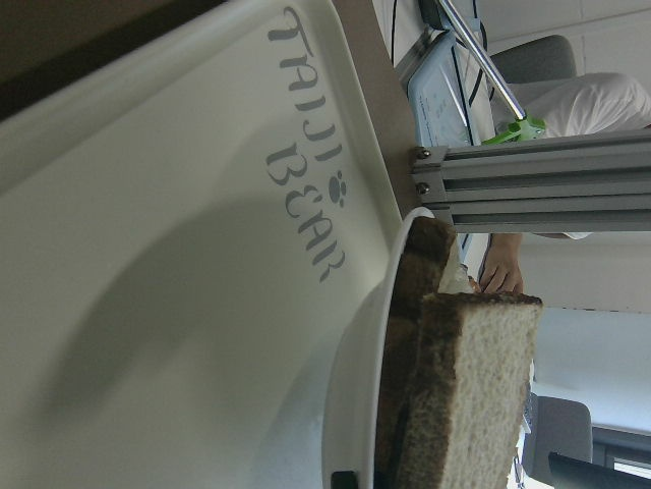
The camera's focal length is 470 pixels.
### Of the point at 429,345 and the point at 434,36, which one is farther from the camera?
The point at 434,36

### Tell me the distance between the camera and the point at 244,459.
19.1 centimeters

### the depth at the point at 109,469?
13.9 centimeters

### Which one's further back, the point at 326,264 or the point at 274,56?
The point at 326,264

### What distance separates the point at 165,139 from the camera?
16.0 centimeters

